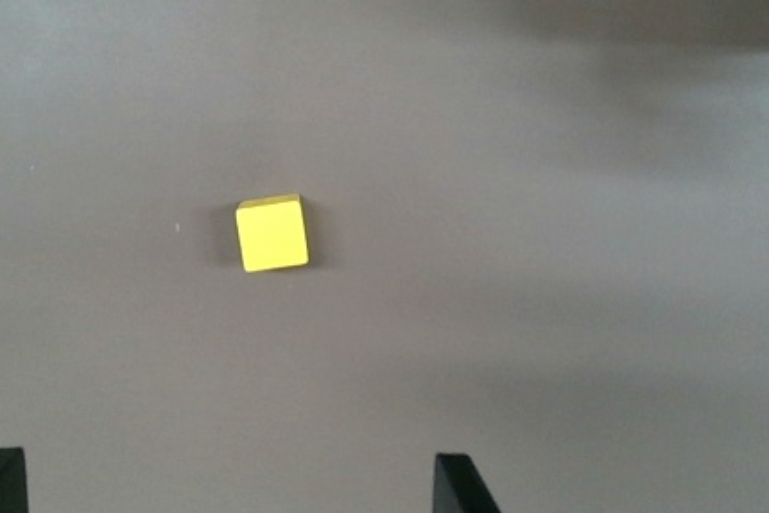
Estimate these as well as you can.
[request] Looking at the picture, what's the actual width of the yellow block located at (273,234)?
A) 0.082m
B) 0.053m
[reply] B
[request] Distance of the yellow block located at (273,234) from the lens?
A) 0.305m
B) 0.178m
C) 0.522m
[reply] C
